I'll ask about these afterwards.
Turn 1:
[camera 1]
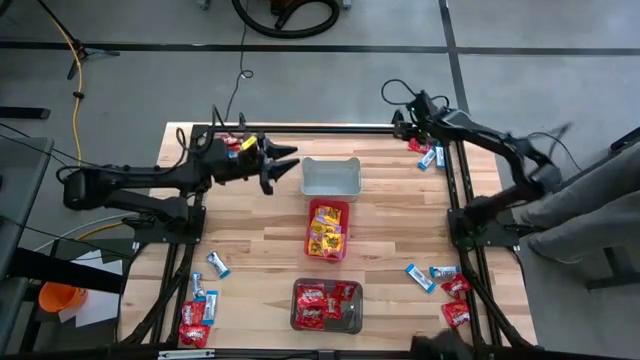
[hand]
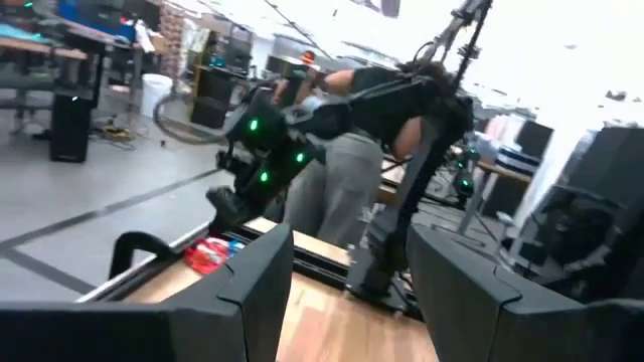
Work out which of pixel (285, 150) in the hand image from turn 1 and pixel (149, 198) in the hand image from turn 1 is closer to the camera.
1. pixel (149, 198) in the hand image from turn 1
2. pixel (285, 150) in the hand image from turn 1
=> 2.
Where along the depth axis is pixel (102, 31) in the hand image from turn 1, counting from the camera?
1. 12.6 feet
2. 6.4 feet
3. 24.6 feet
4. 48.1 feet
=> 1.
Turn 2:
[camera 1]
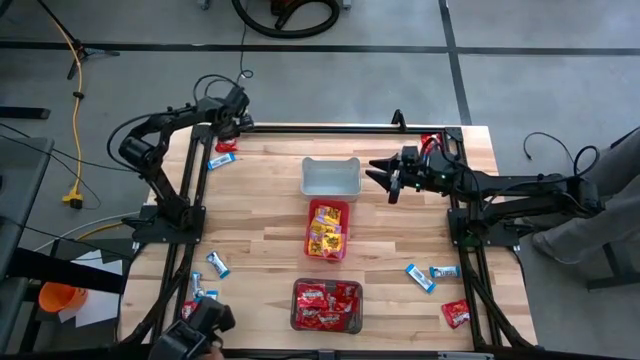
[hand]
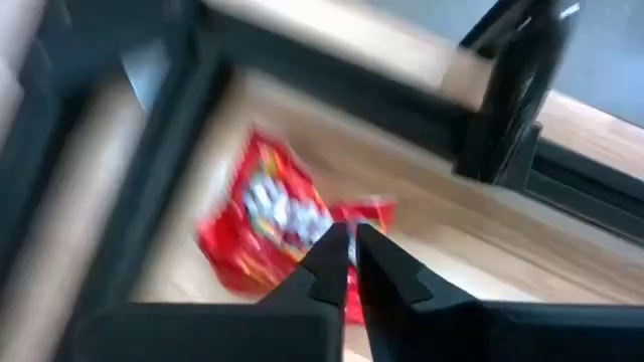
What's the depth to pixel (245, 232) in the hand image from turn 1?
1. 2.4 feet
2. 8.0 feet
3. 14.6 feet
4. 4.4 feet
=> 1.
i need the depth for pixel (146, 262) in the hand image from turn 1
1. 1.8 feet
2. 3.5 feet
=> 1.
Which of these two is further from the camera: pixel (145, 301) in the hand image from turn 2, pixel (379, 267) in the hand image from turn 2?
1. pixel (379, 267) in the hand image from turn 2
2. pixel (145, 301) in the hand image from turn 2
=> 2.
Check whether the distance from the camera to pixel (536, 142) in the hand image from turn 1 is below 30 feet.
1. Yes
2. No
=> 1.
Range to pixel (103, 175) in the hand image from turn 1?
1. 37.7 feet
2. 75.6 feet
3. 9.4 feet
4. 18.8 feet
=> 3.
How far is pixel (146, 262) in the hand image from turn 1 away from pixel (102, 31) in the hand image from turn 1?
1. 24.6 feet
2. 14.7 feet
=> 2.
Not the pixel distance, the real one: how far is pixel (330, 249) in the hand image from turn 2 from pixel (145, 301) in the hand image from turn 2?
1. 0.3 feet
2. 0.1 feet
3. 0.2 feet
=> 1.
